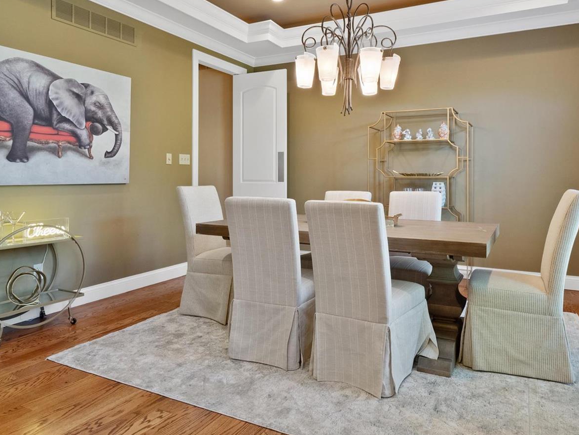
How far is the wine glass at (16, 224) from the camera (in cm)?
268.8
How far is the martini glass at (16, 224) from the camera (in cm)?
268.8
